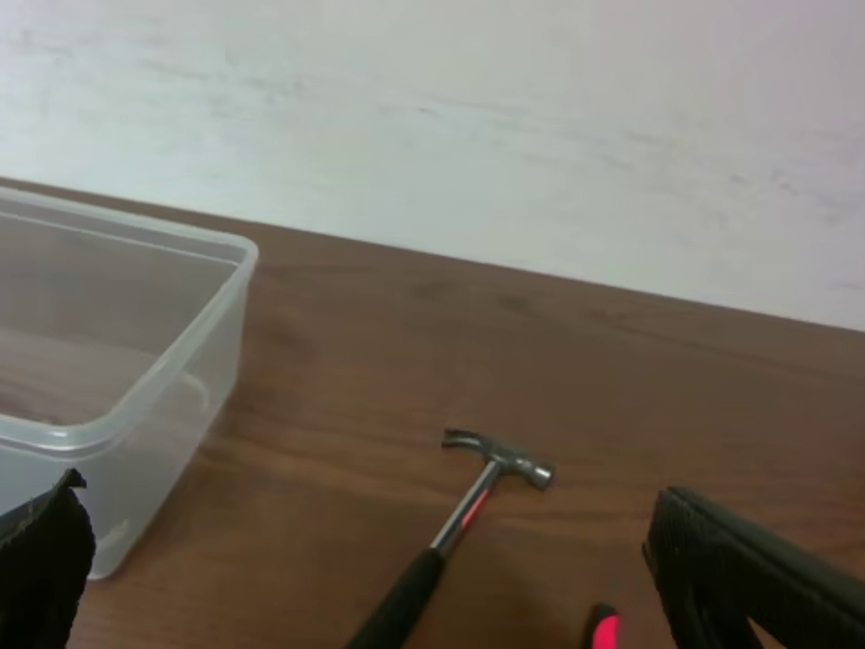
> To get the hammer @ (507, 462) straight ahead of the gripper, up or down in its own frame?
down
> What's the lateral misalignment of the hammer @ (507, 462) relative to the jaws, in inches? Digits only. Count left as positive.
-3.3
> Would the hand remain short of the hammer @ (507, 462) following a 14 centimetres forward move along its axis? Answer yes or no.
yes
